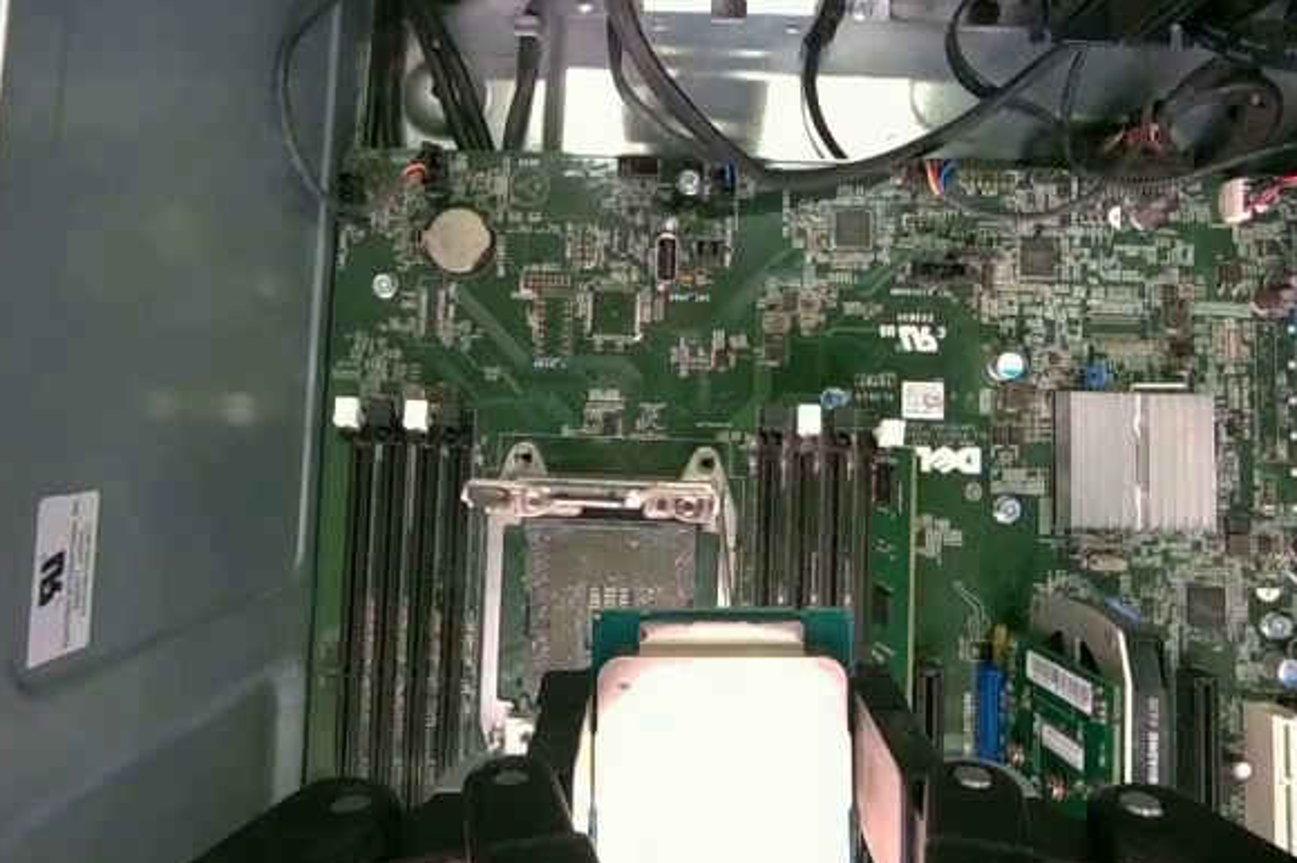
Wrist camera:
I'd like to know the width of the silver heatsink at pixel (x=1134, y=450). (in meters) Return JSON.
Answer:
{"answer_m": 0.05}
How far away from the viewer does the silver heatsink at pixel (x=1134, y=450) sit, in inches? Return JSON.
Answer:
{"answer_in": 10}
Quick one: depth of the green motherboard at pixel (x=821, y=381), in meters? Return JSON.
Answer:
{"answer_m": 0.27}
